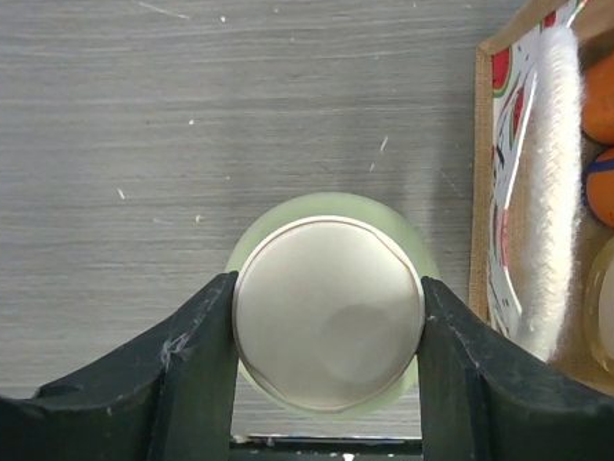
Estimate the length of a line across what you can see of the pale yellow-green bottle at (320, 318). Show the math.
Real size: about 5.5 cm
Edge pixels: (303, 412), (345, 194)
Size in the image = sqrt((345 - 303)^2 + (412 - 194)^2) = 222 px
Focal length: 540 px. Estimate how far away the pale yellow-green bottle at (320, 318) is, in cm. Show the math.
Depth = focal length * real size / size in the image = 540 * 5.5 / 222 = 13.4 cm
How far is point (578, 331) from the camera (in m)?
0.358
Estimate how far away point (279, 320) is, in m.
0.129
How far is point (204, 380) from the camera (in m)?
0.100
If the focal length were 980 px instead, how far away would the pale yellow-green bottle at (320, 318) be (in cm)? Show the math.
Depth = focal length * real size / size in the image = 980 * 5.5 / 222 = 24.3 cm
